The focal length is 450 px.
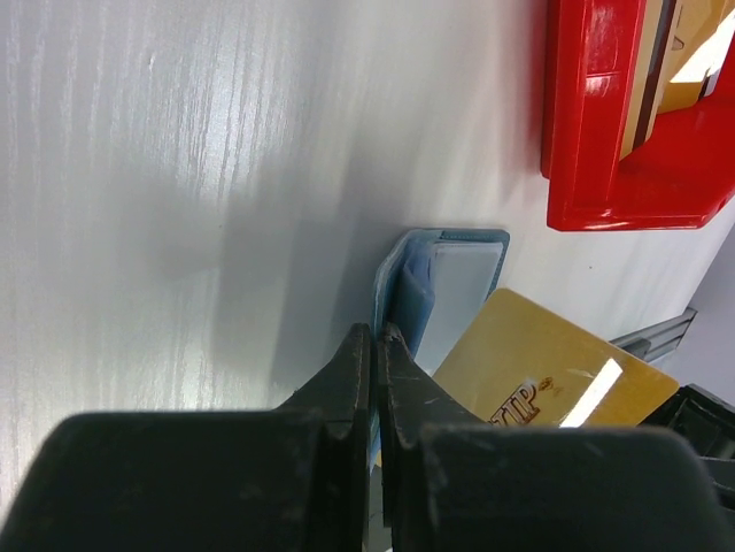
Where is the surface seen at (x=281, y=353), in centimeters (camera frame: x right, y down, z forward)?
(-3.7, 3.1, 18.3)

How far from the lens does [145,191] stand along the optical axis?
0.403 ft

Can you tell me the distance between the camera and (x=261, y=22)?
4.81 inches

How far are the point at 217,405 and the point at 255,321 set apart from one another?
3.7 cm

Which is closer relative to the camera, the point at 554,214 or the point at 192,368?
the point at 192,368

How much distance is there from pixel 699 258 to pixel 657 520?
2.269ft

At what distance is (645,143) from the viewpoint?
9.49 inches

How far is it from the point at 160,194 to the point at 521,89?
0.164m

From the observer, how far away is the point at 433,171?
0.631ft

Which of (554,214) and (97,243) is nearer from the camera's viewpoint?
(97,243)

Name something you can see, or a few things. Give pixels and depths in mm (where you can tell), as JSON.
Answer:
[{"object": "card holder", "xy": [461, 270], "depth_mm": 228}, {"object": "red bin", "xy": [597, 173], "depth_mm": 203}, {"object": "gold card", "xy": [540, 357]}, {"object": "table", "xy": [171, 173], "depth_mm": 125}]

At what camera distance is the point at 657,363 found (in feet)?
2.296

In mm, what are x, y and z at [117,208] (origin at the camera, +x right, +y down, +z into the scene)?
(-69, -18, 120)

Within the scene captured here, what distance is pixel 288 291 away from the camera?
17.1 cm

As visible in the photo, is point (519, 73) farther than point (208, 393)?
Yes

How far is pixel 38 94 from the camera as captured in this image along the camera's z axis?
3.92 inches

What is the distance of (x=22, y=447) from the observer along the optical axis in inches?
5.21

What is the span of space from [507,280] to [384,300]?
0.495ft
